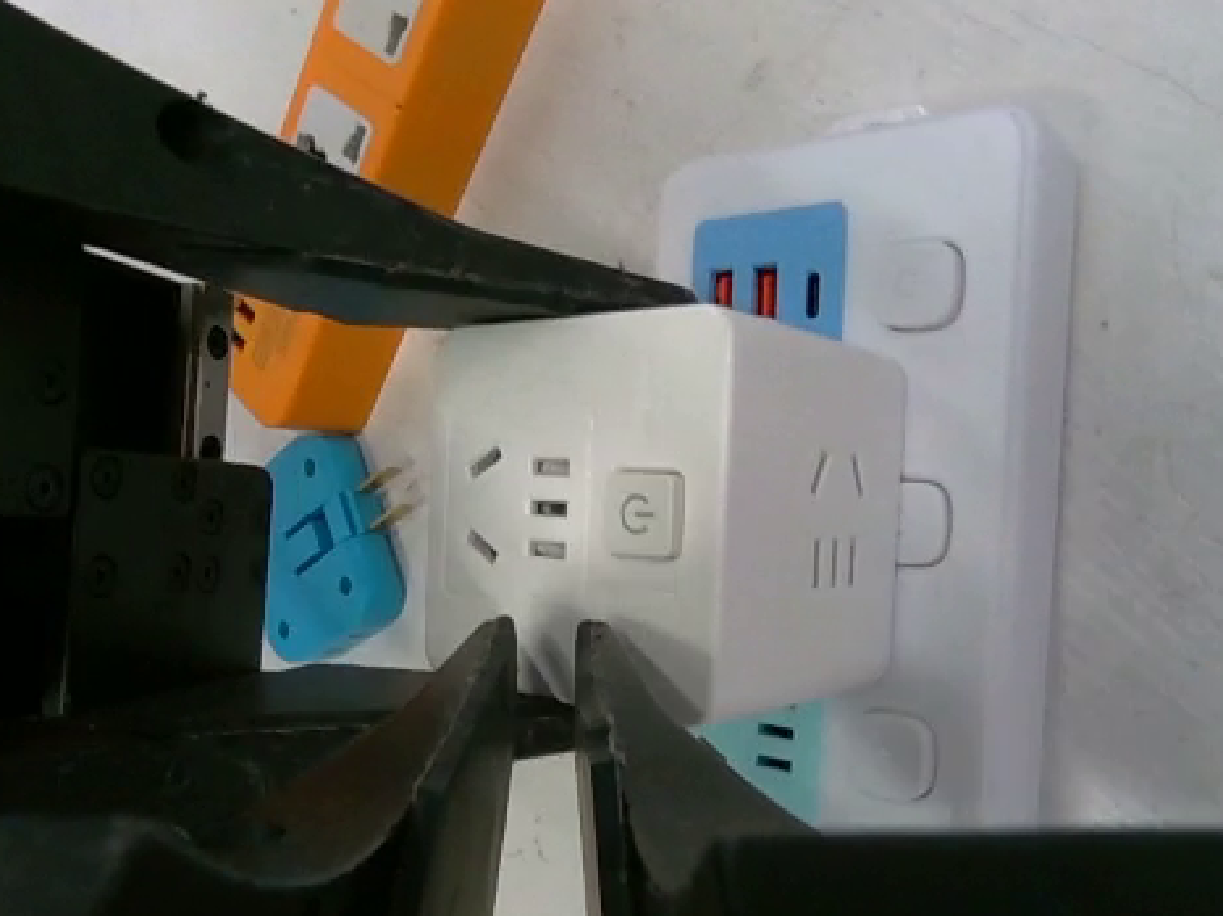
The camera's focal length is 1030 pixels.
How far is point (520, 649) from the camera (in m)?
0.16
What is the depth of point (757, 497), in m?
0.15
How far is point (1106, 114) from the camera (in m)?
0.19
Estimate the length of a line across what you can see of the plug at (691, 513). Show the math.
Real size ≈ 7.9 cm
Edge pixels: (431, 500), (895, 524)
Size in pixels = √((895 - 431)² + (524 - 500)²) = 465 px
